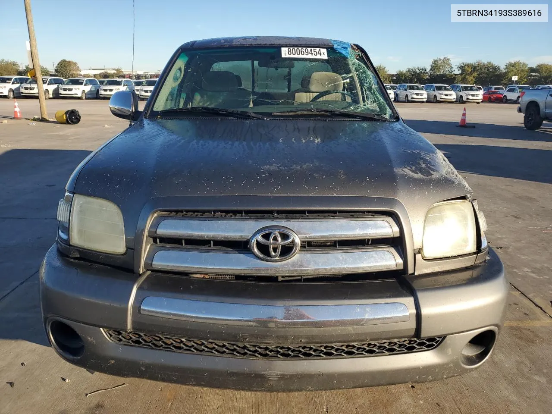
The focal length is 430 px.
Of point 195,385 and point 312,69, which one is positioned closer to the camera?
point 195,385

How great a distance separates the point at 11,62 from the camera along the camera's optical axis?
2485 inches

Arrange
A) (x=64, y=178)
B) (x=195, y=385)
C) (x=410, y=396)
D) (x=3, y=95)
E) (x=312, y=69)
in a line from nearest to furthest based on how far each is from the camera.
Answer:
(x=195, y=385)
(x=410, y=396)
(x=312, y=69)
(x=64, y=178)
(x=3, y=95)

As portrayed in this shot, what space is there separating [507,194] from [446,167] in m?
4.99

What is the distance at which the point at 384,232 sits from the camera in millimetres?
1776

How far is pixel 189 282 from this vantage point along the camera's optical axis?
1.76 meters

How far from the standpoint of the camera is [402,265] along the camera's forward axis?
181 cm

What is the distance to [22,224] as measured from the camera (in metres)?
4.70

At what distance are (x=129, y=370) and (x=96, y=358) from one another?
0.15 metres

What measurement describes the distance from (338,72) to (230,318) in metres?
2.23

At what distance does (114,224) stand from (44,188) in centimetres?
519

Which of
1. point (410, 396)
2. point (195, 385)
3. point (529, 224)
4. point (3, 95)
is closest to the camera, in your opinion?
point (195, 385)

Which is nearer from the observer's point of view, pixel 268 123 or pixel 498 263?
pixel 498 263

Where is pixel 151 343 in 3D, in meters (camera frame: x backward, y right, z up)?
(-1.77, -0.51, -0.56)

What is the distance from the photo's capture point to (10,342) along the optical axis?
2.66 metres

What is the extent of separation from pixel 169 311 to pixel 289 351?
0.50 metres

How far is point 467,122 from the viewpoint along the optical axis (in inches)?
702

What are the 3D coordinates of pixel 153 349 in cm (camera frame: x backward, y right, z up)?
(-174, -49, -57)

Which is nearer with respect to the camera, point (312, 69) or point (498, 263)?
point (498, 263)

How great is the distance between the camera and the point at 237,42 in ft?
10.7

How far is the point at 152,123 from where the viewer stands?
2.70m

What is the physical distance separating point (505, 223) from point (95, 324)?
4761 millimetres

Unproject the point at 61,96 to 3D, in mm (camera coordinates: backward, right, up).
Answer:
(-30297, -15056, 7747)
